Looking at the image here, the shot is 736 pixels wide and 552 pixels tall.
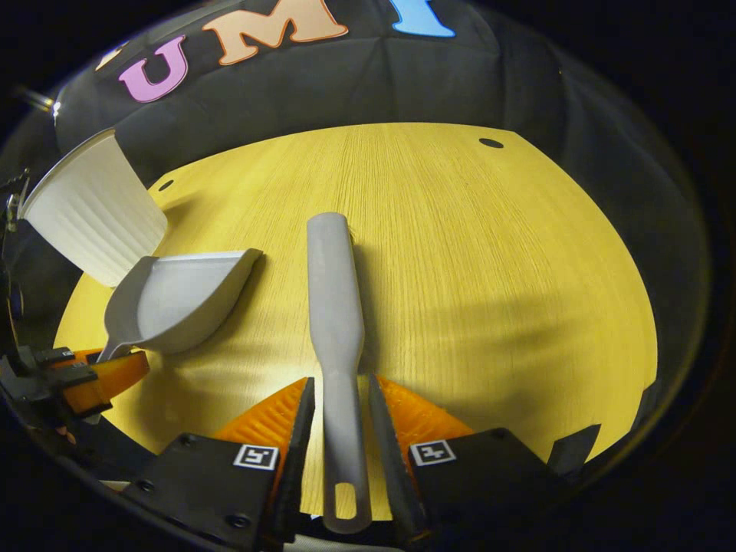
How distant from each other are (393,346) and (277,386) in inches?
3.97

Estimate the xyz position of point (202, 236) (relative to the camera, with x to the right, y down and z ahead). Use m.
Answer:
(-0.228, -0.070, 0.295)

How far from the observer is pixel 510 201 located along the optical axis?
0.987 ft

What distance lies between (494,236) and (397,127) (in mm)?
395

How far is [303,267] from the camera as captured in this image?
247 millimetres

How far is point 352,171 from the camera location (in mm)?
355

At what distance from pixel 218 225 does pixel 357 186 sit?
20.4 centimetres

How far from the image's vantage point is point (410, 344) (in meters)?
0.194

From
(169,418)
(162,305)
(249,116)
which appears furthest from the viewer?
(249,116)

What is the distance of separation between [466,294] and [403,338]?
7.5 centimetres

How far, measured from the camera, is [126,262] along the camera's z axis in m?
0.248

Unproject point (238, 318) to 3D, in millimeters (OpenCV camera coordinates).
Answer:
(-122, 44, 214)

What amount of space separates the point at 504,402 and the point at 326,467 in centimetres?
14.5

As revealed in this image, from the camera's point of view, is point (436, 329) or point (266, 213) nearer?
point (436, 329)

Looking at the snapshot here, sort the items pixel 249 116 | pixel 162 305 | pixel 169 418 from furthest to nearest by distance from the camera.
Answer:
1. pixel 249 116
2. pixel 162 305
3. pixel 169 418

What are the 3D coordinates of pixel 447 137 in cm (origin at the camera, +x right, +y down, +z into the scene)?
(17.6, -32.9, 43.7)

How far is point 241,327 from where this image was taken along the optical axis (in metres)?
0.208

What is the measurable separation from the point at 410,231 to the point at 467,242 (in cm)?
6.3

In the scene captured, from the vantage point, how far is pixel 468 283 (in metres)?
0.225

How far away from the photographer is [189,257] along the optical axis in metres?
0.266

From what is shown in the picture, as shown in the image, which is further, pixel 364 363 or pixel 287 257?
pixel 287 257

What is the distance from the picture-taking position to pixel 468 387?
167mm

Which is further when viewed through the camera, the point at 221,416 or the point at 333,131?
the point at 333,131
